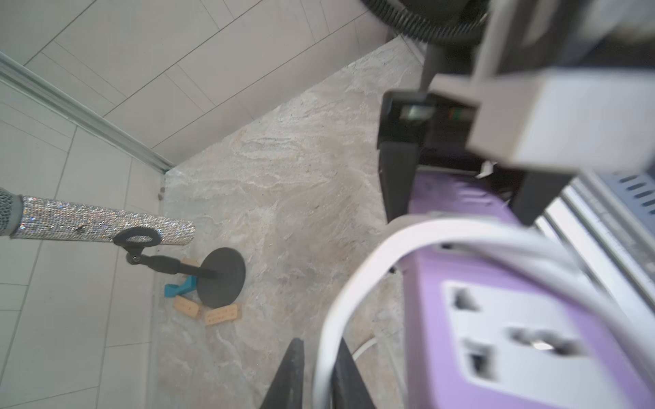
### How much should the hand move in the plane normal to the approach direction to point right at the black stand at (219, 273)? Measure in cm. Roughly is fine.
20 centimeters to the left; 22 centimeters down

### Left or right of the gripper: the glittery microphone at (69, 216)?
left

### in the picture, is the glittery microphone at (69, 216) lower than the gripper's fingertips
no

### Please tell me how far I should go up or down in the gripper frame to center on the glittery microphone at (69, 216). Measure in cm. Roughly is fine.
2 centimeters down

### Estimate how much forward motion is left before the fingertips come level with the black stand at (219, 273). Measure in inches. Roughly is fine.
approximately 12 inches

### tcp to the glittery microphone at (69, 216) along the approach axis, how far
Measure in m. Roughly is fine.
approximately 0.15 meters

